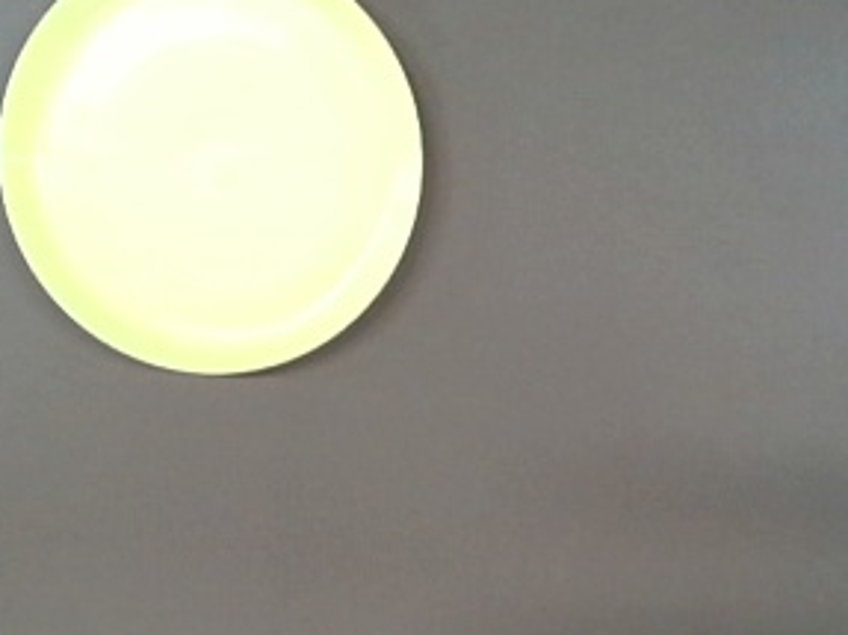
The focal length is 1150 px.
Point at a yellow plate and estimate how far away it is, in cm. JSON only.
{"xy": [208, 113], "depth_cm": 50.7}
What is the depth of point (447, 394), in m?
0.535
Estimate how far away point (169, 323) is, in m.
0.523
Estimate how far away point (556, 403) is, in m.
0.535
